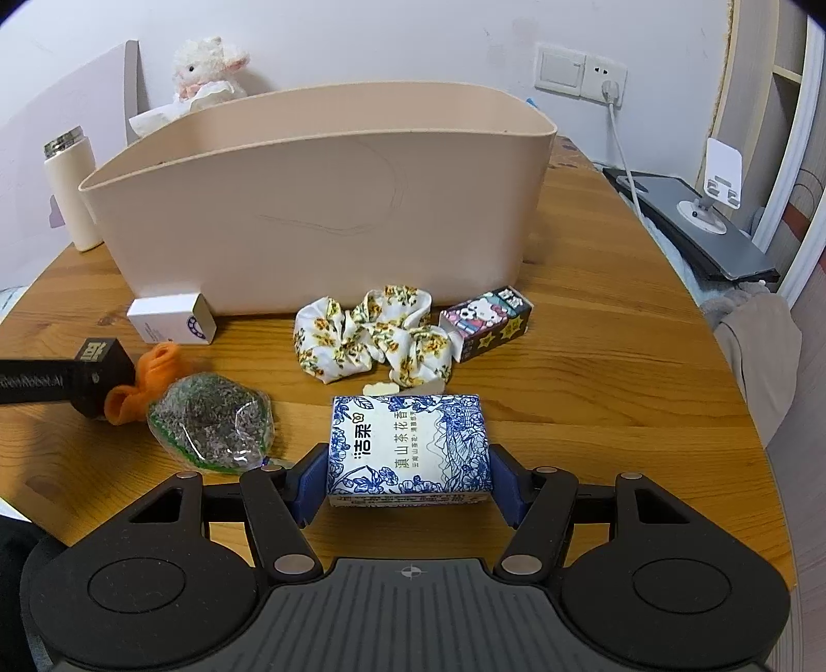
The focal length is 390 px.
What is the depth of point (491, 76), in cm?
52.7
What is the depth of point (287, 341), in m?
0.227
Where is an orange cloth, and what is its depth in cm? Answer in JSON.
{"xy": [164, 362], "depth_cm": 17.8}
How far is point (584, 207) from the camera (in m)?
0.368
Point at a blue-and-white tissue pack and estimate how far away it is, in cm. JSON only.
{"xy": [397, 451], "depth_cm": 13.2}
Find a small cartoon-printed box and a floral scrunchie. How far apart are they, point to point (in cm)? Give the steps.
Small cartoon-printed box: pixel (489, 320), depth ≈ 20.6 cm
Floral scrunchie: pixel (336, 344), depth ≈ 20.6 cm
Difference in the image plane ≈ 8.3 cm
Depth difference = 20.6 - 20.6 = 0.0 cm
Distance = √(difference in the image plane² + depth difference²) = √(8.3² + 0.0²) = 8.3 cm
